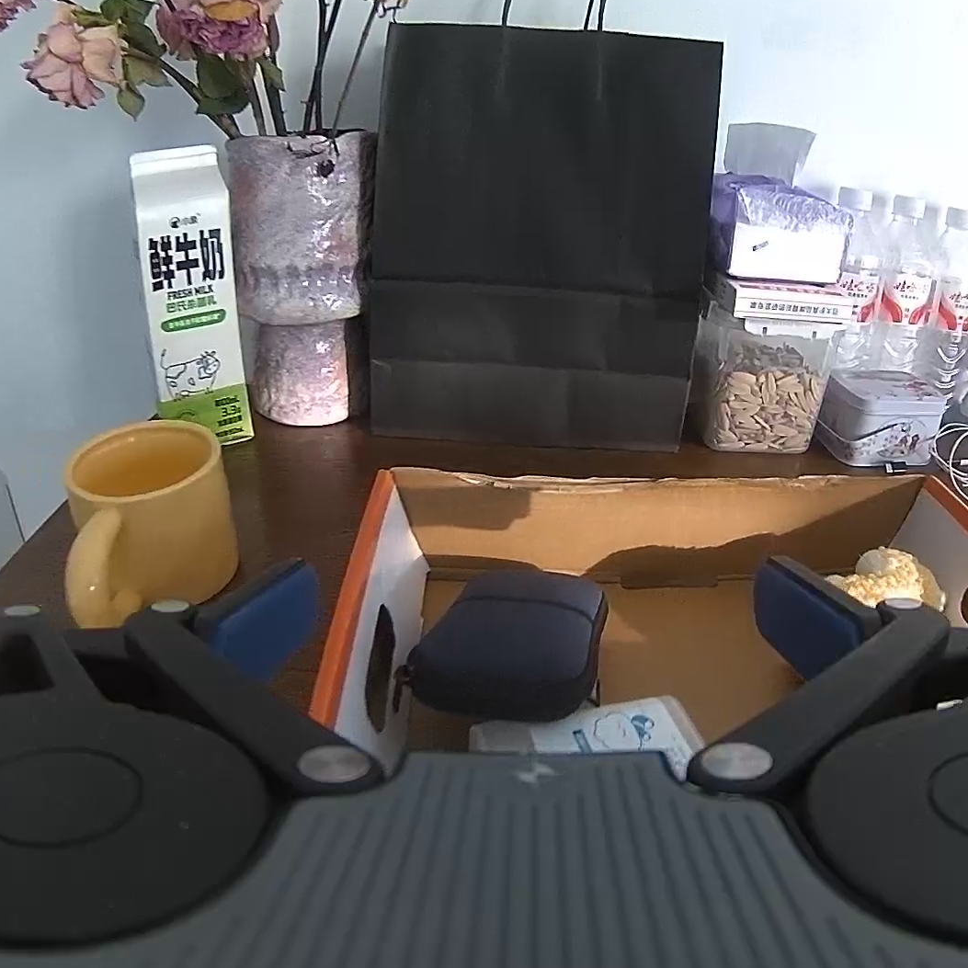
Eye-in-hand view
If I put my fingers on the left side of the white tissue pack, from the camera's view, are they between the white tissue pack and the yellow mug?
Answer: Yes.
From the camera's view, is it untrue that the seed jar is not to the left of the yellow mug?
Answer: No.
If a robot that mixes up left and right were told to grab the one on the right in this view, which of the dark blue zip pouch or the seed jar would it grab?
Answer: The dark blue zip pouch.
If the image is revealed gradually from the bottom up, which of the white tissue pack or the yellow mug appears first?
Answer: The white tissue pack.
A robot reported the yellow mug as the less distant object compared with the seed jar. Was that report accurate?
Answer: Yes.
